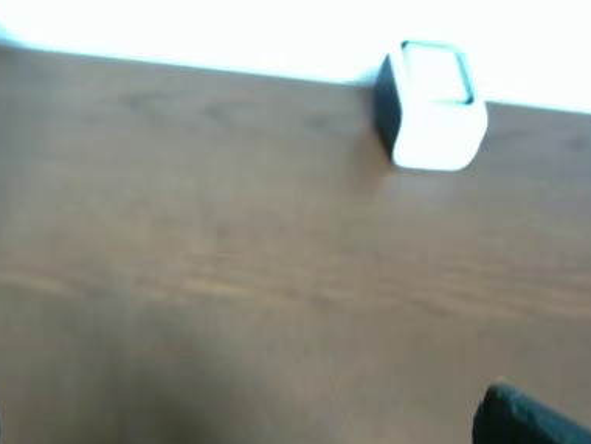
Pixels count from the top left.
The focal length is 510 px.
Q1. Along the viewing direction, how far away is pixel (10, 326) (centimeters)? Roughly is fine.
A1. 30 centimeters

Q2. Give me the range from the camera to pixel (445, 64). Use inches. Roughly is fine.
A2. 20 inches

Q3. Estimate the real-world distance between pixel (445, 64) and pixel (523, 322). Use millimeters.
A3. 254 millimeters

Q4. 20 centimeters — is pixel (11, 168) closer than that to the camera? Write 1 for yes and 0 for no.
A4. 0

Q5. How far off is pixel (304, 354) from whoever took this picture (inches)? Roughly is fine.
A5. 13 inches

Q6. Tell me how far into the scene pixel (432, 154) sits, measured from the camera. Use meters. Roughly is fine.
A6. 0.51 meters

